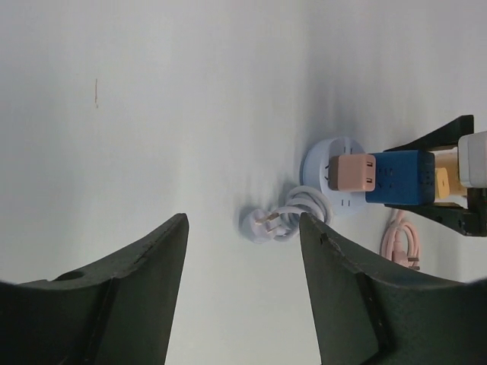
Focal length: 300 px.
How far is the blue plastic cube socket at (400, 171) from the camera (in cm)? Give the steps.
Actual size ≈ 5.7 cm
Edges: (400, 151), (400, 204)
Size in pixels = 204 − 151 = 53 px
Depth = focal length × actual size / size in pixels = 300 × 5.7 / 53 = 32.3 cm
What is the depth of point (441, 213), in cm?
30.8
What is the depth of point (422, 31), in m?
0.527
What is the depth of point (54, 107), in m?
0.239
